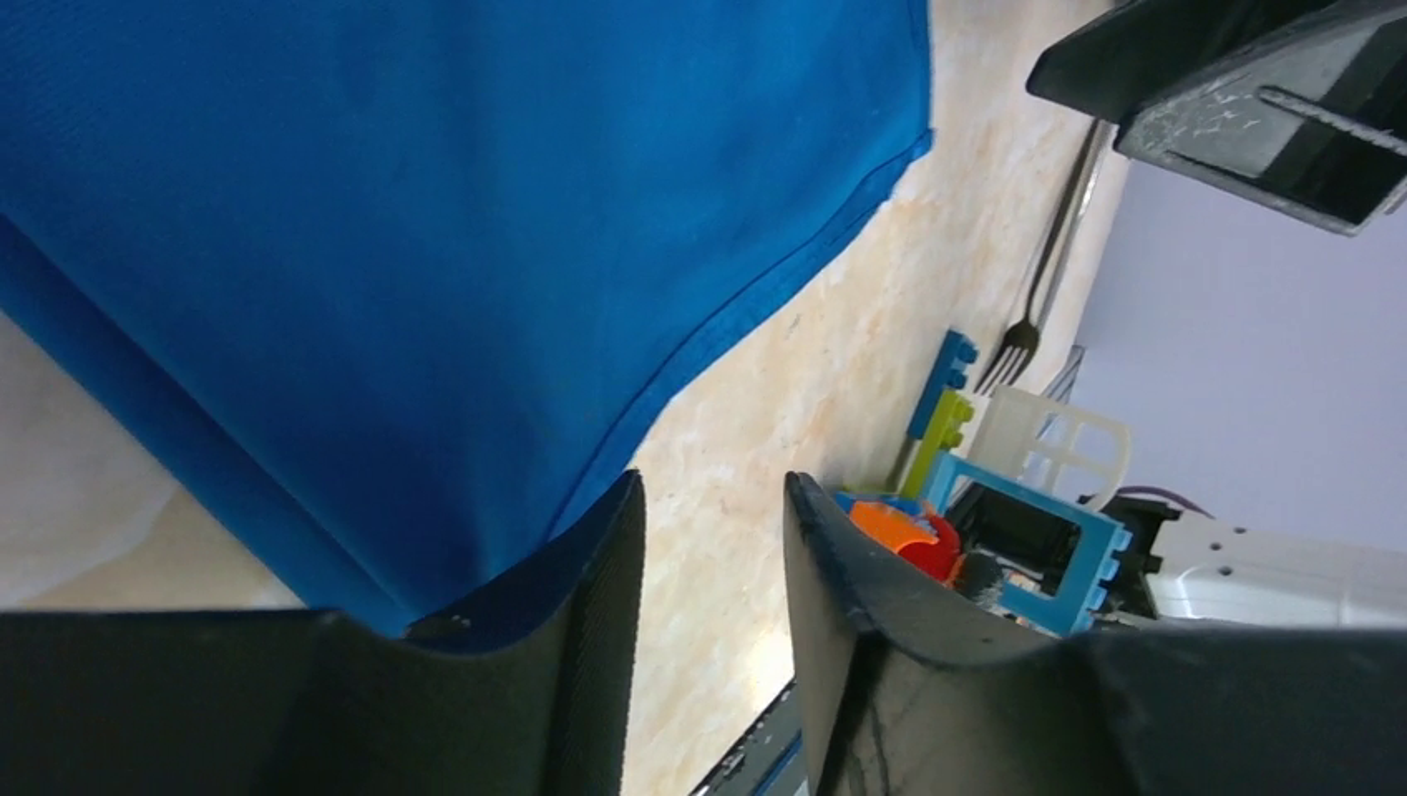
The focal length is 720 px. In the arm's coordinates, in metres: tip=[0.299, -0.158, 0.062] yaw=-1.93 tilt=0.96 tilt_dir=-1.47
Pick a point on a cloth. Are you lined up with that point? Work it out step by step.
Cloth: pixel (402, 228)
Going straight down, the gripper lands at: (570, 422)
Offset right in the picture ≈ -0.033 m
Offset up in the picture ≈ 0.055 m
Picture right, in the arm's axes = (cos(yaw), sin(yaw)) = (cos(-1.93), sin(-1.93)) = (-0.352, -0.936)
Picture up, in the arm's axes = (-sin(yaw), cos(yaw)) = (0.936, -0.352)
Move = offset right · picture right + offset up · picture up = -0.033 · (-0.352, -0.936) + 0.055 · (0.936, -0.352) = (0.063, 0.012) m
Target = tip + move = (0.299, -0.158) + (0.063, 0.012) = (0.362, -0.146) m
Length of the move = √(0.063² + 0.012²) = 0.064 m
Lined up (within 0.02 m)? 0.064 ≥ 0.02, so no
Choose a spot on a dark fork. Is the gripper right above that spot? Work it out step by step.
Dark fork: pixel (1017, 347)
Going straight down, the gripper lands at: (570, 422)
Offset right in the picture ≈ 0.395 m
Offset up in the picture ≈ -0.119 m (as if seen from straight overhead; perspective puts the point's pixel above the landing spot)
Picture right, in the arm's axes = (cos(yaw), sin(yaw)) = (cos(-1.93), sin(-1.93)) = (-0.352, -0.936)
Picture up, in the arm's axes = (-sin(yaw), cos(yaw)) = (0.936, -0.352)
Move = offset right · picture right + offset up · picture up = 0.395 · (-0.352, -0.936) + (-0.119) · (0.936, -0.352) = (-0.250, -0.328) m
Target = tip + move = (0.299, -0.158) + (-0.250, -0.328) = (0.049, -0.486) m
Length of the move = √((-0.250)² + (-0.328)²) = 0.412 m
Lined up (within 0.02 m)? 0.412 ≥ 0.02, so no
